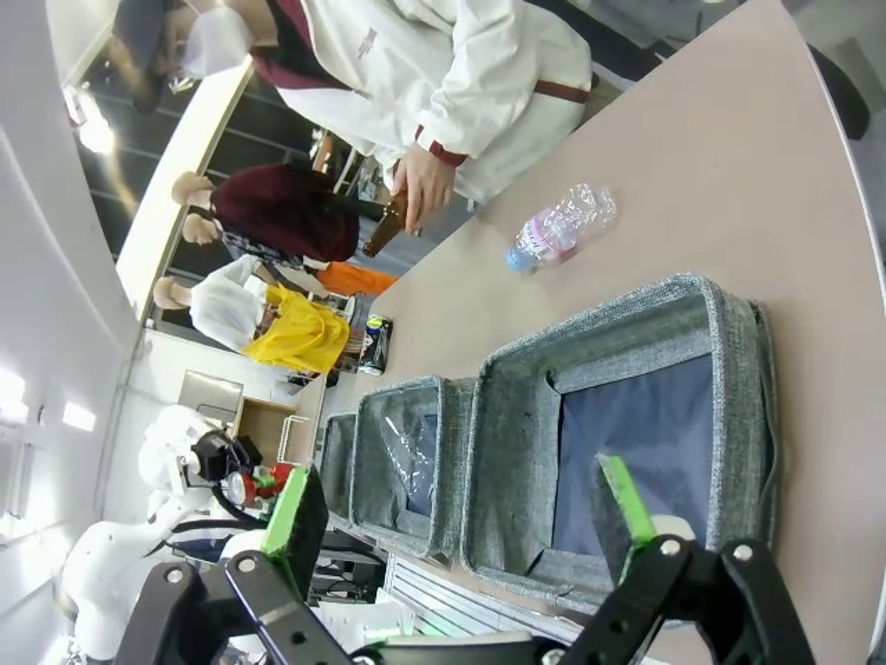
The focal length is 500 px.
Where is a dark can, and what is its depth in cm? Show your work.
Location: (373, 342)
Endpoints: (371, 371), (380, 317)
Apparent span = sqrt((380 - 371)^2 + (371 - 317)^2) = 55 px
Real span: about 12.7 cm
Distance from the camera = focal length * real span / apparent span = 500 * 12.7 / 55 = 115.5 cm
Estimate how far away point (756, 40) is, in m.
0.354
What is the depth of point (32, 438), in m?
2.587
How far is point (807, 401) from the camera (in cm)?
27.5
